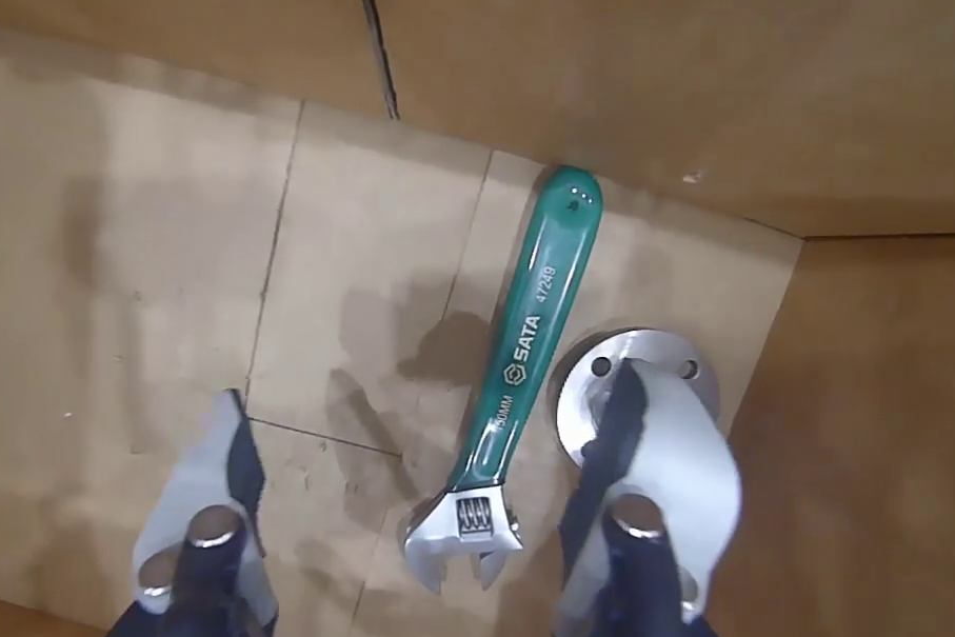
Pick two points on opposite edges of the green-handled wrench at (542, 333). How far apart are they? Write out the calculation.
True span ≈ 13.5 cm
Edge pixels: (458, 555), (599, 186)
Apparent span = sqrt((599 - 458)^2 + (555 - 186)^2) = 395 px
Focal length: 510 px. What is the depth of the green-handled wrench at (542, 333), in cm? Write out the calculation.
Distance = focal length * true span / apparent span = 510 * 13.5 / 395 = 17.4 cm
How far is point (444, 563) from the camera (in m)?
0.197
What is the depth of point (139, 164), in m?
0.164
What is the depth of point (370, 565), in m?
0.200
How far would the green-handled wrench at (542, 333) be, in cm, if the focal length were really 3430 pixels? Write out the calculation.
Distance = focal length * true span / apparent span = 3430 * 13.5 / 395 = 117.2 cm
